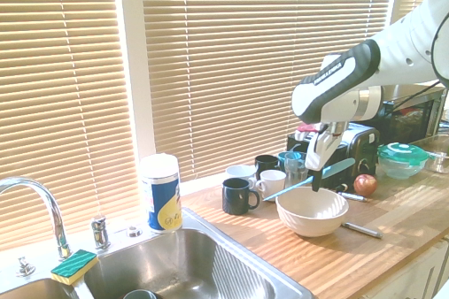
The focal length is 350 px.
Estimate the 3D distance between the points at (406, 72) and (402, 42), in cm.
4.4
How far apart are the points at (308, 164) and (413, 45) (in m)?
0.378
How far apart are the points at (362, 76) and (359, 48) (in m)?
0.045
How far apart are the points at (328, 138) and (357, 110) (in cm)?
12.2
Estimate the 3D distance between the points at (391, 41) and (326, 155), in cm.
36.7
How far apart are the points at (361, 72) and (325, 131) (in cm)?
29.1
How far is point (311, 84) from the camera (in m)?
0.685
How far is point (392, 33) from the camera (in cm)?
51.8
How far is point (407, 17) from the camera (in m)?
0.501
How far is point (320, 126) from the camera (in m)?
0.837
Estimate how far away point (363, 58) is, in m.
0.547
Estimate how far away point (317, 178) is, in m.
0.919
